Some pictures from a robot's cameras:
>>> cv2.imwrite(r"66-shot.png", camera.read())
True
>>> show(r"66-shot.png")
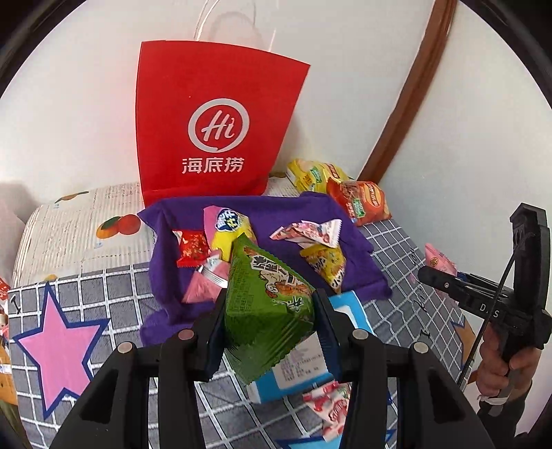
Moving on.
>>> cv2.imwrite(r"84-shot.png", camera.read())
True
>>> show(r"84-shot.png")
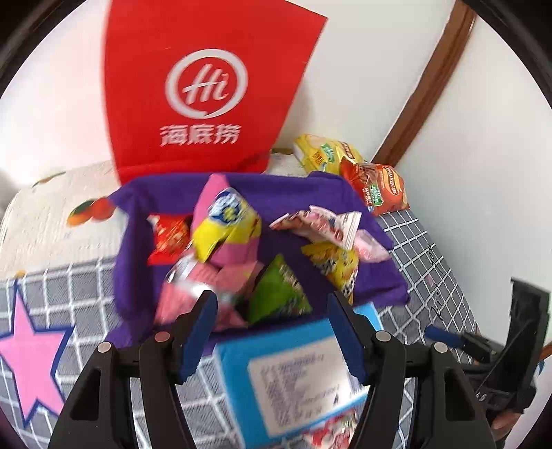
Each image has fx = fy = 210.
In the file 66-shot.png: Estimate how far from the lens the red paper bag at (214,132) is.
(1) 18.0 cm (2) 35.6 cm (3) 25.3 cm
3
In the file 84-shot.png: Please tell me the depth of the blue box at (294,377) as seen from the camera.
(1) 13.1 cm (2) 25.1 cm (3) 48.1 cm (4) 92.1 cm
1
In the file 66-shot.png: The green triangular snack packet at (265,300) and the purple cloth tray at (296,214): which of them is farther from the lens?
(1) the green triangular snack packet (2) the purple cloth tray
2
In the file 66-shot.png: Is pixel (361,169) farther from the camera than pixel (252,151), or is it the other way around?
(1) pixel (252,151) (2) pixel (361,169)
2
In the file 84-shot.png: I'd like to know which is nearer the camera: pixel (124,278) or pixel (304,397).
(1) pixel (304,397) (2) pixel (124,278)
1
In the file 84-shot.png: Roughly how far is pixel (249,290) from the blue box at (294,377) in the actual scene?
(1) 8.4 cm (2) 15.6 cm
1
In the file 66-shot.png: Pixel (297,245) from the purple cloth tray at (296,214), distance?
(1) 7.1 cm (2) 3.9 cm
1
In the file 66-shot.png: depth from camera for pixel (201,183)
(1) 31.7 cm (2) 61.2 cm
1
